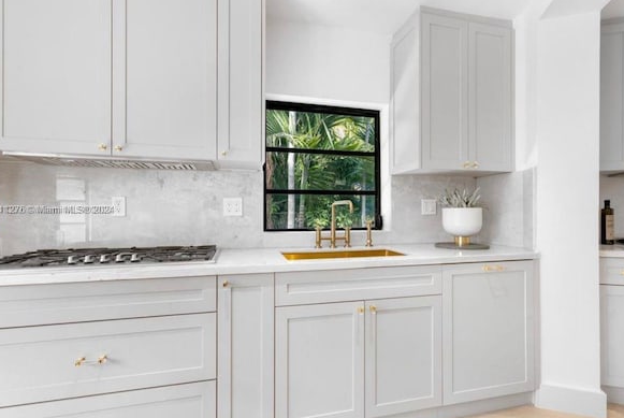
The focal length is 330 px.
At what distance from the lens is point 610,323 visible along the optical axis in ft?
6.29

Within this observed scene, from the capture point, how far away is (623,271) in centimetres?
190

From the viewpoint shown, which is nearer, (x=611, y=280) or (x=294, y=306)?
(x=294, y=306)

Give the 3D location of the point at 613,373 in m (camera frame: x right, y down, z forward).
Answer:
(1.79, 0.97, 1.92)

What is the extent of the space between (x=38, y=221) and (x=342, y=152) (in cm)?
188

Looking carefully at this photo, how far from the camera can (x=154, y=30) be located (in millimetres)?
1602

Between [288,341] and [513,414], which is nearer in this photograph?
[288,341]

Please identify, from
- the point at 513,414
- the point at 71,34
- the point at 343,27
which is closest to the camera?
the point at 71,34

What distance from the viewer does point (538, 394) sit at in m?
1.91

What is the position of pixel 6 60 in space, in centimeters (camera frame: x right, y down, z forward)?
(-133, -65, 147)

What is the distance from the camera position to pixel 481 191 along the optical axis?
8.03 ft

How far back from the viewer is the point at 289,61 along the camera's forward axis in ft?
7.22

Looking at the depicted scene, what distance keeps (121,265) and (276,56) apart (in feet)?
5.15

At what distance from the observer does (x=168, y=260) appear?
1458mm

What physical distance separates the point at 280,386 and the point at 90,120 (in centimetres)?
151

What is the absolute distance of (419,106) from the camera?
202cm

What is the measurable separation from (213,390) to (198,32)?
1.68 m

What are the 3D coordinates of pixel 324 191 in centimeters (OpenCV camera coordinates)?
(10, -12, 239)

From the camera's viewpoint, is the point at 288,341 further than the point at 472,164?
No

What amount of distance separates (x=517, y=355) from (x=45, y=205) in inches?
109

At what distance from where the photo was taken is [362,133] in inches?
98.5

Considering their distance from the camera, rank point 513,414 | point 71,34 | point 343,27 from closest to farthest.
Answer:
point 71,34 → point 513,414 → point 343,27

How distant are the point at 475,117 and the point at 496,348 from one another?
4.60 feet
